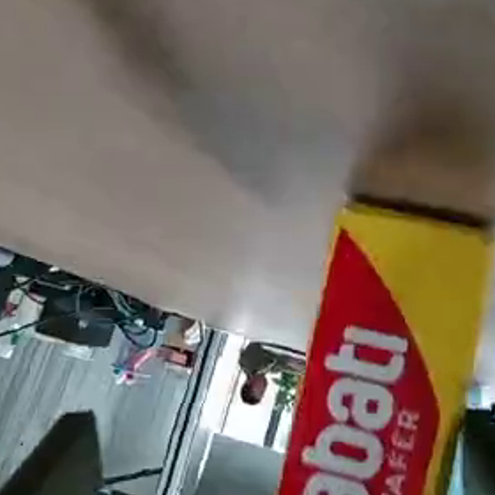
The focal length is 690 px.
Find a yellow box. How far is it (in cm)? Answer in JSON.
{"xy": [393, 349], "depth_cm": 13.6}
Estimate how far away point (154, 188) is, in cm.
21.8
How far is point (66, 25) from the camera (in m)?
0.109
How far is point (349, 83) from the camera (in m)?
0.102
